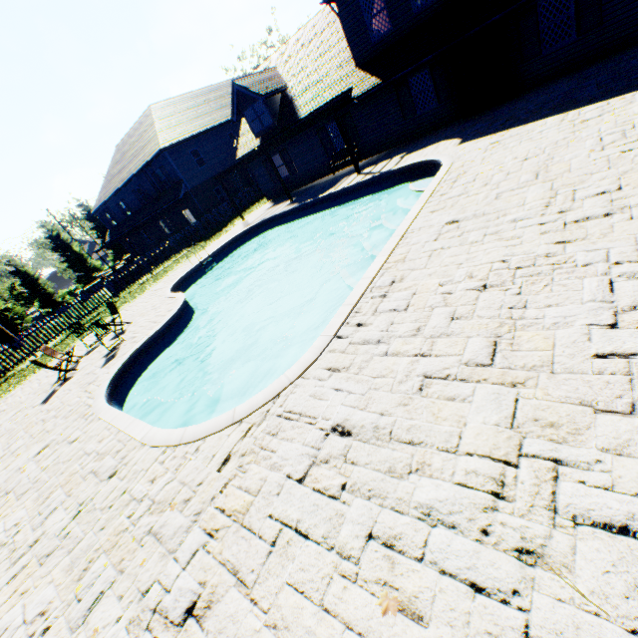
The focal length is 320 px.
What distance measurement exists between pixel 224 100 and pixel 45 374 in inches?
1266

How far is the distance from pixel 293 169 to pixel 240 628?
22300 mm

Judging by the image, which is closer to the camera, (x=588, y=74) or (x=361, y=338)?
(x=361, y=338)

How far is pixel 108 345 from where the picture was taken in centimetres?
1194

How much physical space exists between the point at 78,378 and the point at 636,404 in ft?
42.5

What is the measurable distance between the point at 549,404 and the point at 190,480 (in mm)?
4132

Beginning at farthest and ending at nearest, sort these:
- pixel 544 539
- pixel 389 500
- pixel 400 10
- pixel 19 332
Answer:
pixel 19 332, pixel 400 10, pixel 389 500, pixel 544 539

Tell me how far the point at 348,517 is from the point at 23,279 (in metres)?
51.0

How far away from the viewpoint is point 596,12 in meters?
10.9

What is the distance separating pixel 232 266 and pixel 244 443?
608 inches

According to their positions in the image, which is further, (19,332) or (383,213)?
(19,332)

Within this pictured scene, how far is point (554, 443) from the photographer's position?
2.53 meters

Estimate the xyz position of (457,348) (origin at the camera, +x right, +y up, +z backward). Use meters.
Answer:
(1.64, -0.35, -3.79)

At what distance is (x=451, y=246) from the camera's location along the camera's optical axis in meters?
5.79

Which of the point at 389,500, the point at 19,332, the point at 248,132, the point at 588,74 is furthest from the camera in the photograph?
the point at 19,332

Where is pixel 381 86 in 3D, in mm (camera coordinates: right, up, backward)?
(2791, 10427, -14289)

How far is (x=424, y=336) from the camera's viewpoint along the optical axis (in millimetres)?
4227

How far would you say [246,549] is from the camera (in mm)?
3027

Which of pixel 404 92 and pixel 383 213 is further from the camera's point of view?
pixel 404 92

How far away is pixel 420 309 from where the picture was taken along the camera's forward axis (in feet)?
15.5

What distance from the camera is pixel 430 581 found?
7.27 feet

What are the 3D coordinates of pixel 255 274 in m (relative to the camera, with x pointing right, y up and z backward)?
(-3.86, 2.71, -19.45)

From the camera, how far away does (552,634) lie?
5.87 ft
